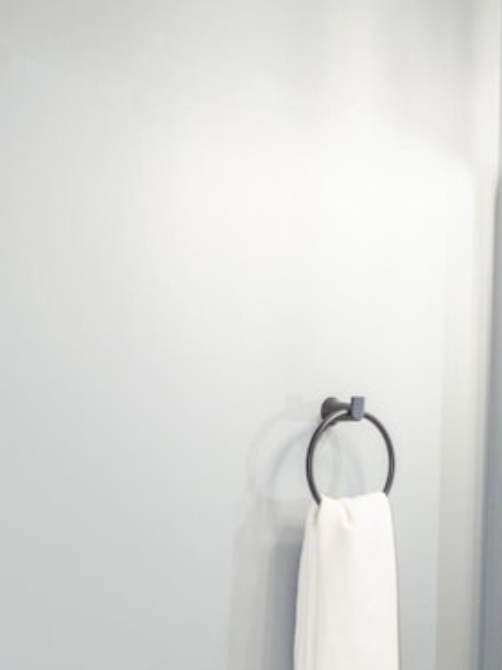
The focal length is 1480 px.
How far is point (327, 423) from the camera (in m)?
2.037
